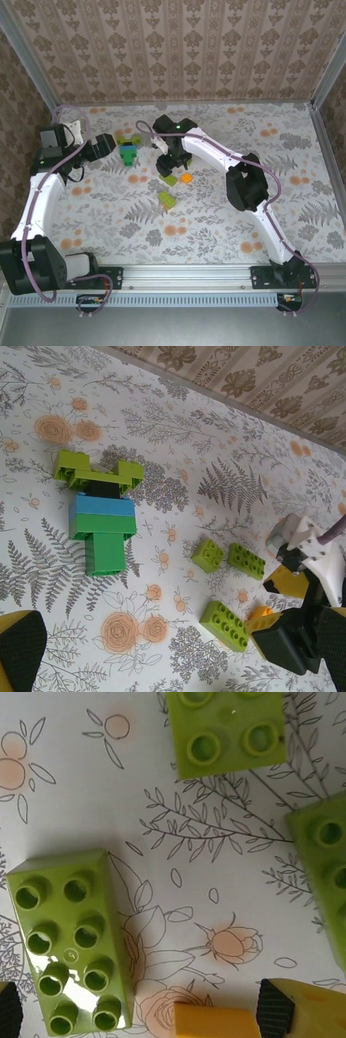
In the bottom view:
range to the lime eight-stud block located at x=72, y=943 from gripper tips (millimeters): 37
